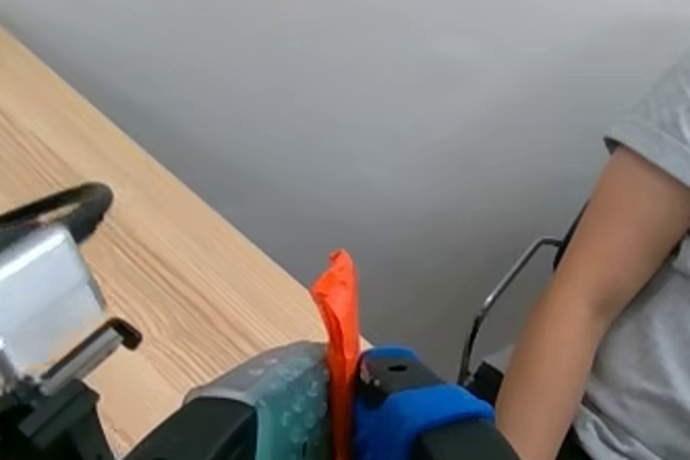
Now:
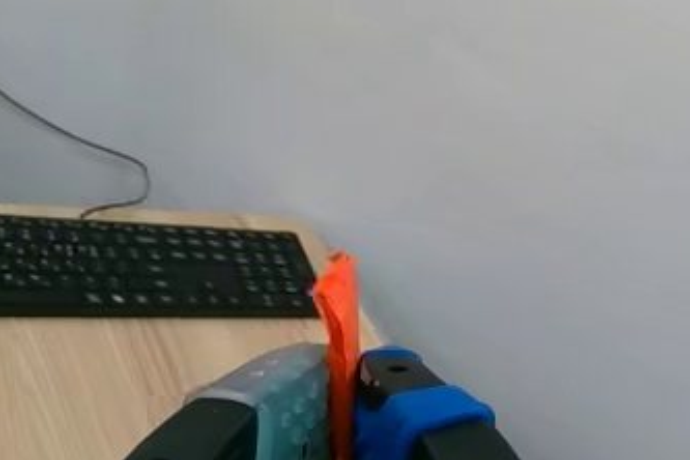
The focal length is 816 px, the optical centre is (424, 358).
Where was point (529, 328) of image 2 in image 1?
[213, 49]
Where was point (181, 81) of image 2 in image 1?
out of view
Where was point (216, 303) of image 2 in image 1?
out of view
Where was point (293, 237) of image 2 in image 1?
out of view
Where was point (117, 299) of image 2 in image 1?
out of view
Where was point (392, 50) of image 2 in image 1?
out of view
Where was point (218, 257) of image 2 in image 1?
out of view
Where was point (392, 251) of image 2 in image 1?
out of view
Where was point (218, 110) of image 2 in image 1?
out of view
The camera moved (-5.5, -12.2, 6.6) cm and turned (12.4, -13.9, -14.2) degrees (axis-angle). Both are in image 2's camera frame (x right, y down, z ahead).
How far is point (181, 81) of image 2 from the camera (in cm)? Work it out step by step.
Same point in image 1: out of view, so can't triangulate
Depth by eye ~ 80.9 cm
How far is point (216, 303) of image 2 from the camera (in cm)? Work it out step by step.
Same point in image 1: out of view, so can't triangulate
Depth by eye ~ 69.6 cm
